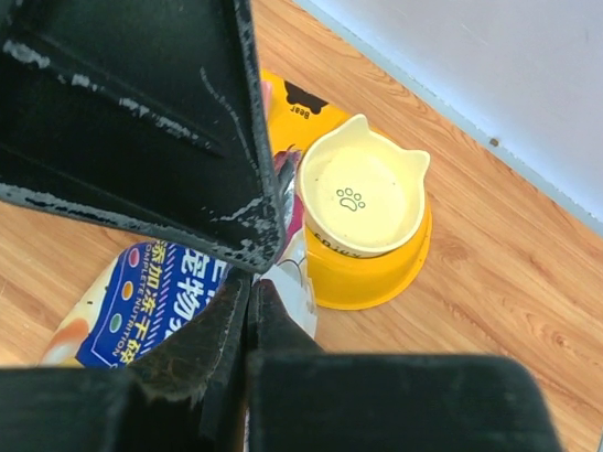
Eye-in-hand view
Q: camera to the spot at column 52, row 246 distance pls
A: 40.6 cm
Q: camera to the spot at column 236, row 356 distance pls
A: 9.1 cm
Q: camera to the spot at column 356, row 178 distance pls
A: 48.5 cm
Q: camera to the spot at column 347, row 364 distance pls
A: 3.4 cm
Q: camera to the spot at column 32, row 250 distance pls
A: 40.0 cm
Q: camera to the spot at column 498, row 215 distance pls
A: 56.6 cm
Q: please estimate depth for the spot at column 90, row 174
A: 9.3 cm
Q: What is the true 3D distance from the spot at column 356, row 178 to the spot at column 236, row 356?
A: 40.7 cm
